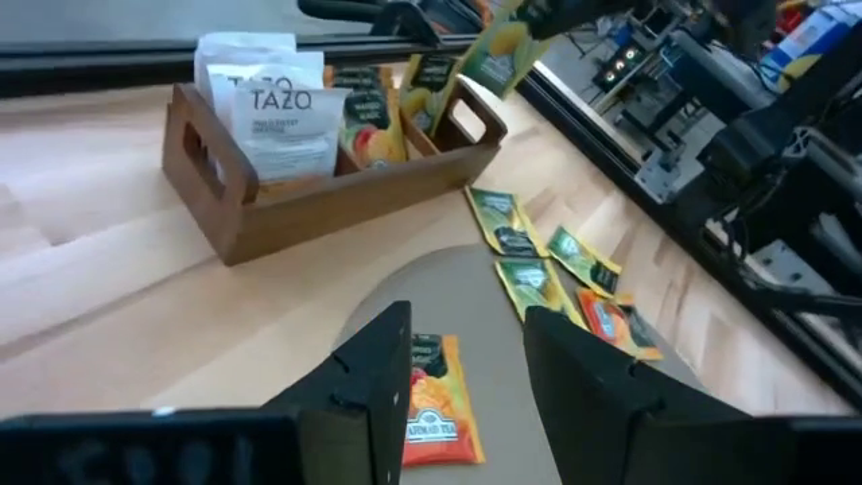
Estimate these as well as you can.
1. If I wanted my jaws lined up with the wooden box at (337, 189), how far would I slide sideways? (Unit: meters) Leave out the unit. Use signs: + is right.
-0.068
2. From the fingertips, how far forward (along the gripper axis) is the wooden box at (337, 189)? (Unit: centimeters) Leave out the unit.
15.4
